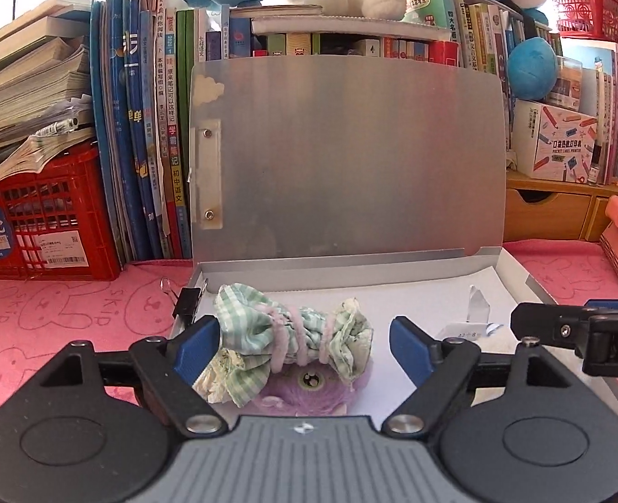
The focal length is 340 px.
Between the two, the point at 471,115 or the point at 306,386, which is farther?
the point at 471,115

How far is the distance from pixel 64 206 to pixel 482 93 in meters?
0.44

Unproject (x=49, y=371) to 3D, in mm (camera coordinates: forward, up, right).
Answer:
(69, -33, -70)

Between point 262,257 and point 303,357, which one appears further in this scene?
point 262,257

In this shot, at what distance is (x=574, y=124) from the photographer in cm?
31.8

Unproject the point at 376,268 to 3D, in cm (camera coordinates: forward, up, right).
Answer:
(30.4, -1.5, 6.1)

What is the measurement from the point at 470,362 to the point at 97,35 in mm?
354

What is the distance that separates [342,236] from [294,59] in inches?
6.86

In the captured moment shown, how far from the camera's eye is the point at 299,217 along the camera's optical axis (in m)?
0.31

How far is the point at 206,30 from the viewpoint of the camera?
26.3cm

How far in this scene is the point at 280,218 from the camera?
31.2 cm

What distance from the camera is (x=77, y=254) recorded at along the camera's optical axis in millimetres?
304

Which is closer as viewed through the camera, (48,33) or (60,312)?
(48,33)

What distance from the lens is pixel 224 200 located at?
0.986ft

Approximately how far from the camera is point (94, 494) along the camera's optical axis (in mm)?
36

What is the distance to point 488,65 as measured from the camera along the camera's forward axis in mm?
339

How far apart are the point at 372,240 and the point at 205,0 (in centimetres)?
31.6

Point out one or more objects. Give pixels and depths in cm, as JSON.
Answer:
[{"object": "purple plush toy", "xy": [306, 389], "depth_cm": 17.4}, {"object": "open grey file box", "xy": [342, 270], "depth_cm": 30.0}, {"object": "black binder clip", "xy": [185, 302], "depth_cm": 23.7}, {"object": "red crate", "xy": [27, 224], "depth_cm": 27.9}, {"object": "green checked bow", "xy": [297, 334], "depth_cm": 16.8}]
